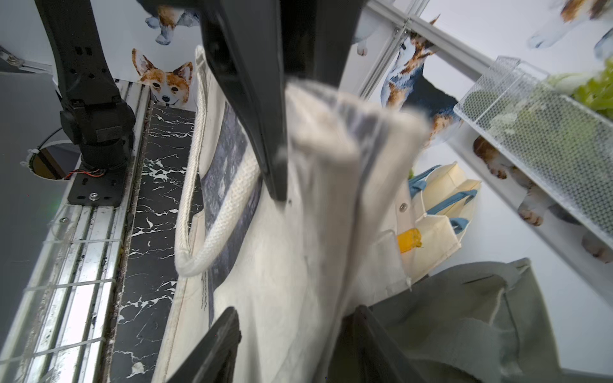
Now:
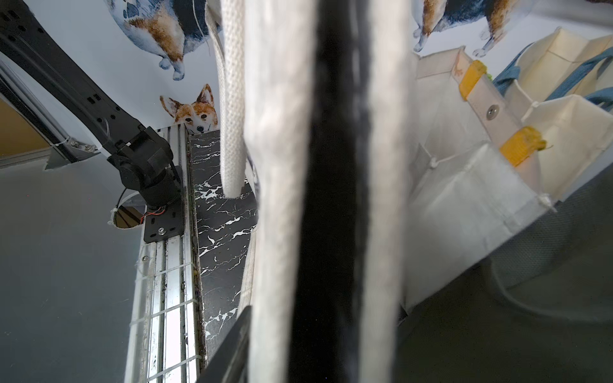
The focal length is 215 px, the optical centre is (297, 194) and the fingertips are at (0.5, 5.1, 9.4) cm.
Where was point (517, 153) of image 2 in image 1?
[406, 244]
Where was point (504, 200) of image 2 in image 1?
[390, 273]
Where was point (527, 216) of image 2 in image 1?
[398, 288]
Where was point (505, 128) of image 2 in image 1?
[405, 223]
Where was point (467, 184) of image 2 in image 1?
[375, 253]
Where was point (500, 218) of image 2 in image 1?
[385, 284]
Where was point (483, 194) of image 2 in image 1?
[381, 264]
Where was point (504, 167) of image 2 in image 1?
[396, 251]
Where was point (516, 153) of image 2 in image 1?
[405, 243]
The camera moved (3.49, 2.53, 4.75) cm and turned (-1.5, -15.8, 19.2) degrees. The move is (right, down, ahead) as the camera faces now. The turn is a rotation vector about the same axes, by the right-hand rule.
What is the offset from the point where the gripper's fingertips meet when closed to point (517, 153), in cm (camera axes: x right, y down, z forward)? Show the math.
In image 1: (406, 244)
Lens distortion: small, but non-square pixels can throw off triangulation
Depth by eye ≈ 18.9 cm
Right of the camera ≈ 19.4 cm
Down from the camera ≈ -3.3 cm
Offset = (right, down, depth) − fingertips = (19.4, -3.3, 18.9) − (0.5, 5.1, 9.4) = (18.9, -8.4, 9.5) cm
Between the fingers? no
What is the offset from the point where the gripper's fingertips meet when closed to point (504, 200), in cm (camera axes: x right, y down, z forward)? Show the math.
In image 1: (390, 273)
Lens distortion: small, but non-square pixels can throw off triangulation
Depth by eye ≈ 16.5 cm
Right of the camera = (x − centre x) × depth ÷ focal length = (504 − 297) × 16.5 ÷ 215 = 15.9 cm
Down from the camera = (y − centre y) × depth ÷ focal length = (200 − 194) × 16.5 ÷ 215 = 0.5 cm
Offset = (right, down, depth) − fingertips = (15.9, 0.5, 16.5) − (0.5, 5.1, 9.4) = (15.4, -4.6, 7.1) cm
Between the fingers? no
